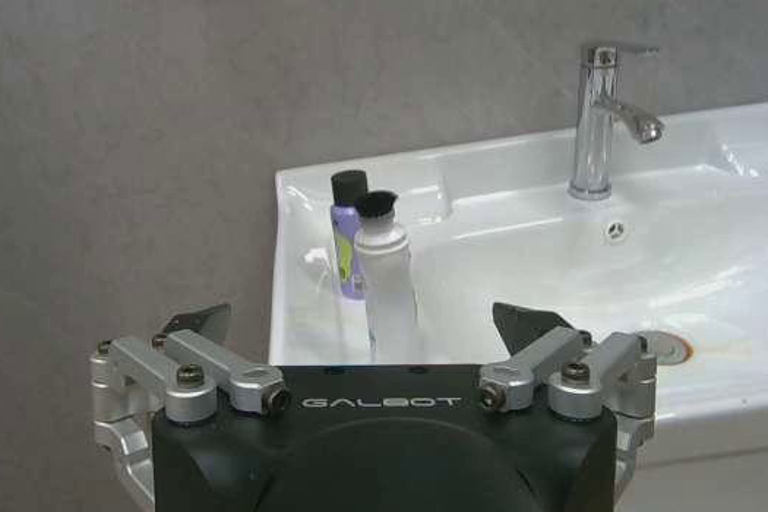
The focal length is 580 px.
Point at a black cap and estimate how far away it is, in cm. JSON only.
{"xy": [378, 204], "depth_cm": 40.6}
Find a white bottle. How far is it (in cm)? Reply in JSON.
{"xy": [381, 242], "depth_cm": 40.3}
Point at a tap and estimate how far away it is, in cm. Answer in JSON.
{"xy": [599, 110], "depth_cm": 66.9}
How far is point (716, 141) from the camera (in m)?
0.755
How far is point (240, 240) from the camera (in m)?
0.787
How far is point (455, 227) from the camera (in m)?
0.700
